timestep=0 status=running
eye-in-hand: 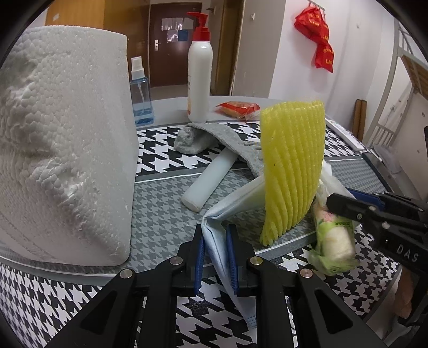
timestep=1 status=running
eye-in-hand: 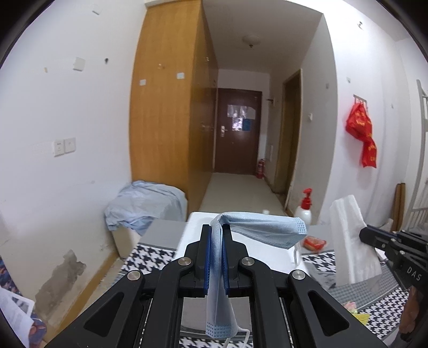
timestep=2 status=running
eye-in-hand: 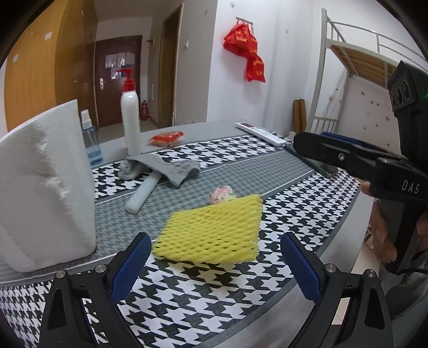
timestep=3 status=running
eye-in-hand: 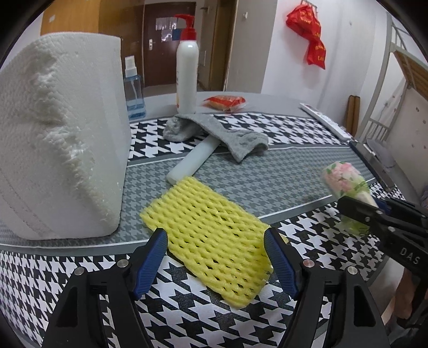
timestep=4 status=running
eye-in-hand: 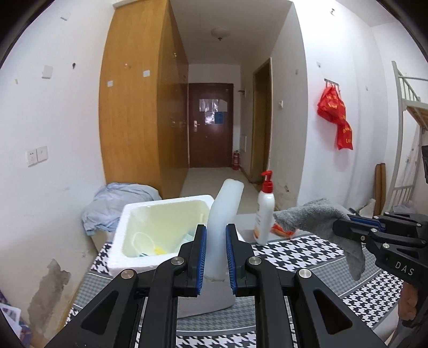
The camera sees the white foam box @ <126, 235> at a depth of 8.3 in.
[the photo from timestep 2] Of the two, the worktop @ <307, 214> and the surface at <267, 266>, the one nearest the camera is the surface at <267, 266>.
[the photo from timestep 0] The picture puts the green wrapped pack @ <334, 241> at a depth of 4.2 in.
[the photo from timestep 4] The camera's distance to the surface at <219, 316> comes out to 9.2 in.
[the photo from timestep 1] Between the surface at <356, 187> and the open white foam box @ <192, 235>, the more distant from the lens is the surface at <356, 187>.
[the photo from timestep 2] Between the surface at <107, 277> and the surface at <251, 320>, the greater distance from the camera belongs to the surface at <251, 320>.
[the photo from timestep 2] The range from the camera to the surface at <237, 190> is 10.6 in.
